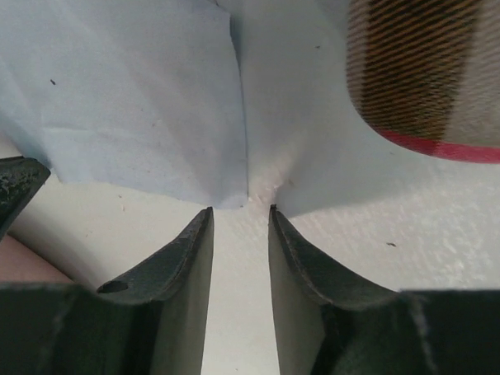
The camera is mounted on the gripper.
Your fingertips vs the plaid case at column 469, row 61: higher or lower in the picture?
Lower

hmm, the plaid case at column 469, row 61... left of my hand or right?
Right

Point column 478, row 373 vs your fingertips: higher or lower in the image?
Lower

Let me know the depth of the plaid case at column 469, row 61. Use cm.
~6.3 cm

